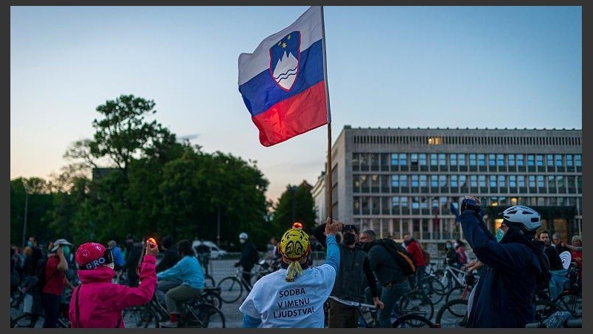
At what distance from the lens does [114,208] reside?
5350cm

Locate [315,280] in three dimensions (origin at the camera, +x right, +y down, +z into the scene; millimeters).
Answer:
(137, 826, 4637)

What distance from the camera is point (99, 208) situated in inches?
2125

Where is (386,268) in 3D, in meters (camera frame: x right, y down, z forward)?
(1.40, 1.58, 9.96)

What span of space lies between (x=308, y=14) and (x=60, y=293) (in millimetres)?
6292

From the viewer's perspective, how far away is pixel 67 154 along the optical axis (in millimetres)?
55719

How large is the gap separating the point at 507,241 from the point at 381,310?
5.16 m

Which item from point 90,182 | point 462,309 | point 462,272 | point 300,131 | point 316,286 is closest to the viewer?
point 316,286

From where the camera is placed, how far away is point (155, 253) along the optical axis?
15.7 ft

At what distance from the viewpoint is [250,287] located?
54.7 ft

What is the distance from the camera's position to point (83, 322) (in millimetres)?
4590

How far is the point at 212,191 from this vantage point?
189ft

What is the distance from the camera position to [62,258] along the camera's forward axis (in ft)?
34.5

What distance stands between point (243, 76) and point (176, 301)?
165 inches

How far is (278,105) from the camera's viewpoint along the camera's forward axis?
784 centimetres

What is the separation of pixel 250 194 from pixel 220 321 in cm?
4944

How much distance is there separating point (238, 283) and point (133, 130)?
39.9m

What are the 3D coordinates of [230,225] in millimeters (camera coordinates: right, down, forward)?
(-6402, 5615, 61625)

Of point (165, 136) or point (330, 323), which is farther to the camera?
point (165, 136)

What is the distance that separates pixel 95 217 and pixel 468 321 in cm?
5221

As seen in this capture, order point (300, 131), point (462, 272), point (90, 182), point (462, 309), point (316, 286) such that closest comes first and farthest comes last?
point (316, 286), point (300, 131), point (462, 309), point (462, 272), point (90, 182)

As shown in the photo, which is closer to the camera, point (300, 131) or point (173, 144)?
point (300, 131)
